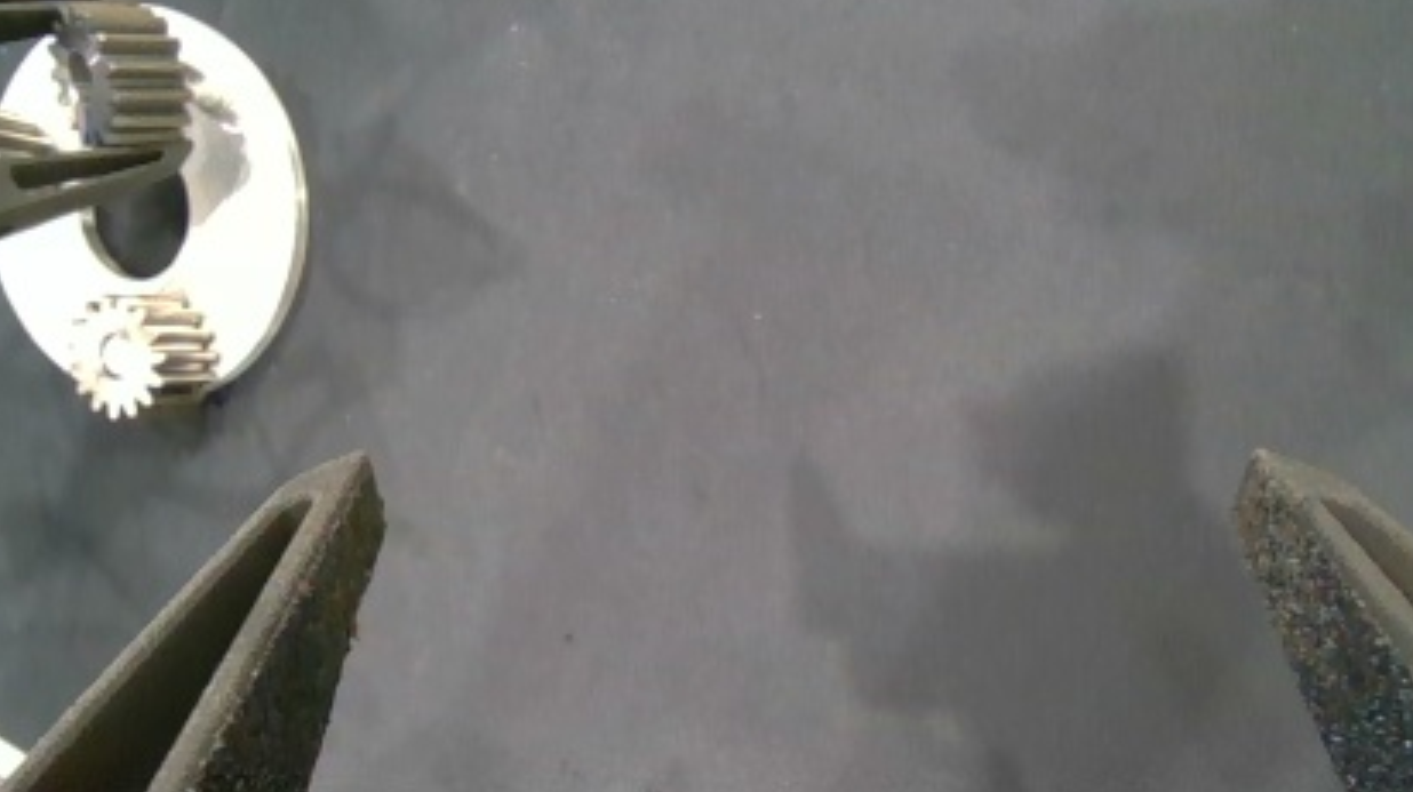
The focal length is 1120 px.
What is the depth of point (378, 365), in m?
0.39
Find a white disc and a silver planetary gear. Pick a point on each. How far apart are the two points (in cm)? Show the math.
White disc: at (245, 258), depth ≈ 38.5 cm
Silver planetary gear: at (121, 73), depth ≈ 35.4 cm
Difference across the image ≈ 5.9 cm
Depth difference = 38.5 − 35.4 = 3.1 cm
Total distance = √(difference across the image² + depth difference²) = √(5.9² + 3.1²) = 6.7 cm
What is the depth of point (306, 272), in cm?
38.9
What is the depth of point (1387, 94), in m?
0.28
